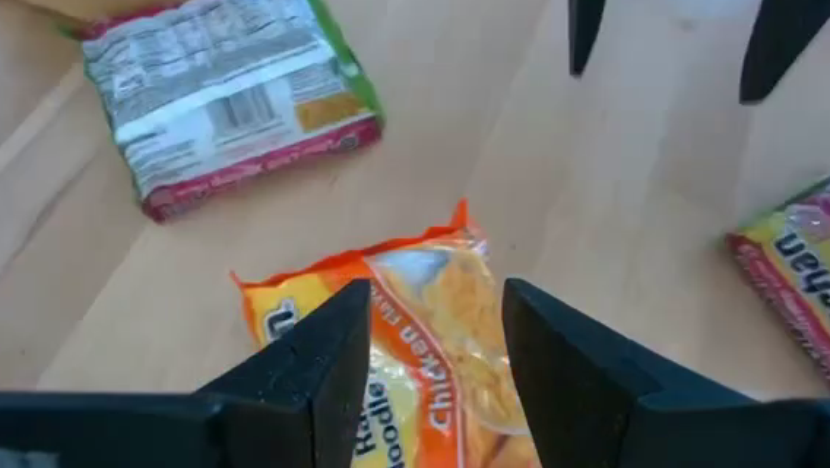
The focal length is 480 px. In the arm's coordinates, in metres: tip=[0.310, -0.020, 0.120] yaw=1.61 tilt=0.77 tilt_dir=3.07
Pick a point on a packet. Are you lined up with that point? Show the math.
Packet: pixel (402, 329)
Spot straight below the gripper: (392, 352)
Offset right in the image ≈ 0.004 m
Offset up in the image ≈ 0.010 m
Image right, in the arm's axes = (cos(yaw), sin(yaw)) = (cos(1.61), sin(1.61)) = (-0.039, 0.999)
Image up, in the arm's axes = (-sin(yaw), cos(yaw)) = (-0.999, -0.039)
Move = offset right × image right + offset up × image up = 0.004 × (-0.039, 0.999) + 0.010 × (-0.999, -0.039) = (-0.010, 0.004) m
Target = tip + move = (0.310, -0.020) + (-0.010, 0.004) = (0.300, -0.016) m
Length of the move = √((-0.010)² + 0.004²) = 0.011 m
Lined up (within 0.02 m)? 0.011 < 0.02, so yes
